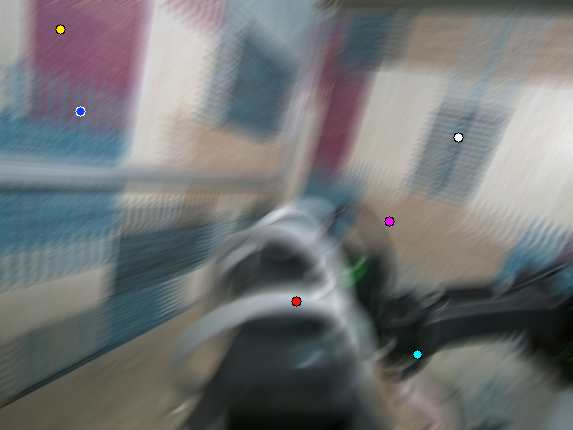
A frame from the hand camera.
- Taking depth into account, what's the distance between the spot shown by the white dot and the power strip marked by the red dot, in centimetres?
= 76.6
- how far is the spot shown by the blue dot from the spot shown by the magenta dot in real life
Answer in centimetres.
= 76.1
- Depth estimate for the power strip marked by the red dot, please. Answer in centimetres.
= 7.8
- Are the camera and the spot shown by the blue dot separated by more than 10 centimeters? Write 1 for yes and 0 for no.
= 1
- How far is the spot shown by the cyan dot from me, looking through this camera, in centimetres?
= 31.6
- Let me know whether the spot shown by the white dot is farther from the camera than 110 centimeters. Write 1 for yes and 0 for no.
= 0
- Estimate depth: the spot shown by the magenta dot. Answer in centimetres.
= 75.3
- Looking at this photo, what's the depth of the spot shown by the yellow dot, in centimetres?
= 29.4
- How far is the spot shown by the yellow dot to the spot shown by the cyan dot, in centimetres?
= 59.7
